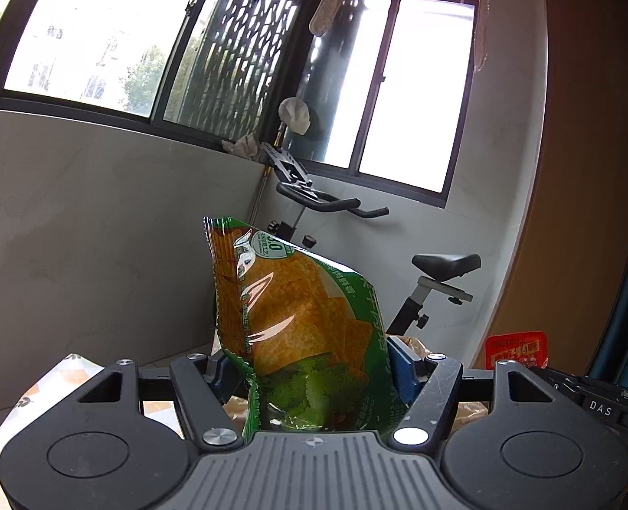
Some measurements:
**Question:** Depth estimate for the spot at (304, 24), please. [cm] Just the number.
**Answer:** 164.4

**Question:** Check which of the spot at (130, 266) and the spot at (401, 239) is farther from the camera.
**Answer:** spot at (401, 239)

**Question:** Give me the depth of the spot at (516, 90). [cm] Just the number.
**Answer:** 106.7

**Question:** The spot at (428, 415) and the spot at (246, 11): how much farther off is the second one? [cm] Just the number.
**Answer:** 131.5

**Question:** What depth would a depth sensor at the camera report for the spot at (276, 169)? [cm] Just the number.
**Answer:** 118.2

**Question:** how far is it the spot at (130, 266) to the spot at (304, 24)
[cm] Just the number.
**Answer:** 169.4

